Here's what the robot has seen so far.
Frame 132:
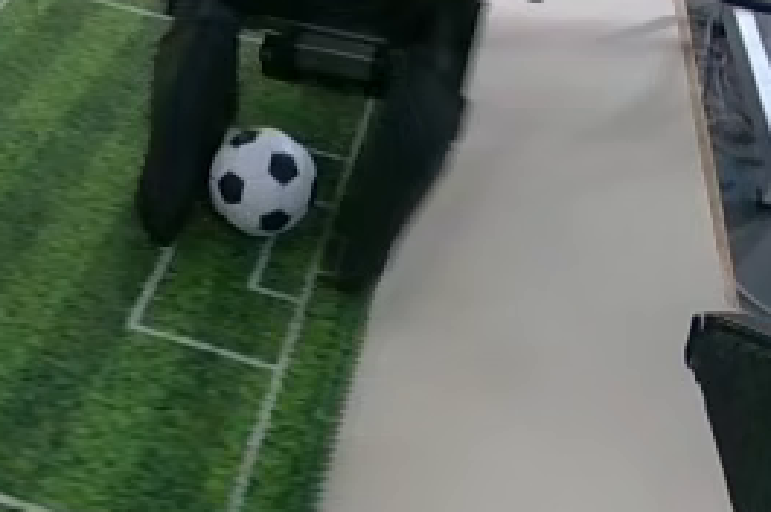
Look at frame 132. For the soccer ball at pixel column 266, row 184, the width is 2.2 centimeters.
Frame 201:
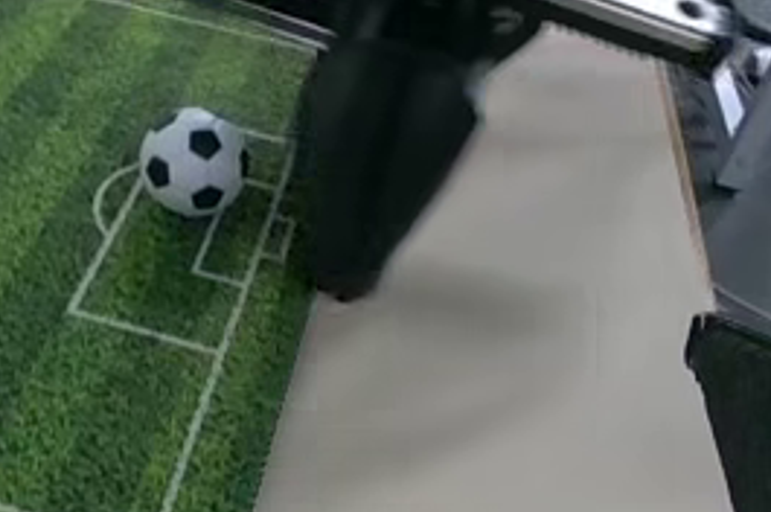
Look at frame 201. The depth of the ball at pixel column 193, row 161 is 23.9 centimeters.
